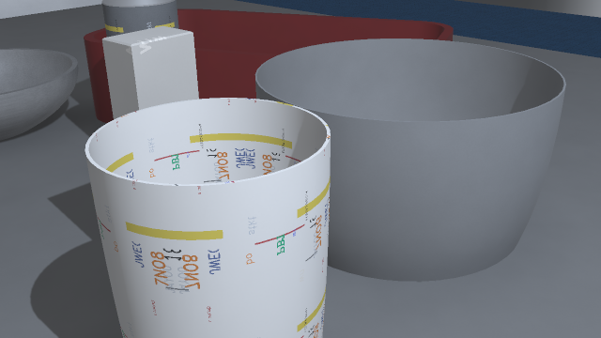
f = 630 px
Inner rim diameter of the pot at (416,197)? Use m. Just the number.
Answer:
0.181
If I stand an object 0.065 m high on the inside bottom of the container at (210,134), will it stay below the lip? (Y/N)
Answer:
Y
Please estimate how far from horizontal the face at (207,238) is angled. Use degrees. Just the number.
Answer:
89
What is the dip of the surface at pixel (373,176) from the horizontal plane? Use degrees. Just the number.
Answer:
86
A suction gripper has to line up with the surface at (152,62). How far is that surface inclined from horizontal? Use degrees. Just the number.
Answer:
90
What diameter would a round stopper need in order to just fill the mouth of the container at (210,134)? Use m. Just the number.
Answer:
0.092
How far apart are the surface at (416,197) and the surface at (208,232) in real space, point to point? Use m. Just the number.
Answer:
0.141
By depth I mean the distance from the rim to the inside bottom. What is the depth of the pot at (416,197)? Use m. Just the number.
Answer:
0.096
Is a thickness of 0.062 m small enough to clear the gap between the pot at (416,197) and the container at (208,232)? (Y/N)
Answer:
N
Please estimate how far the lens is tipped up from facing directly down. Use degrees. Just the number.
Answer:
66
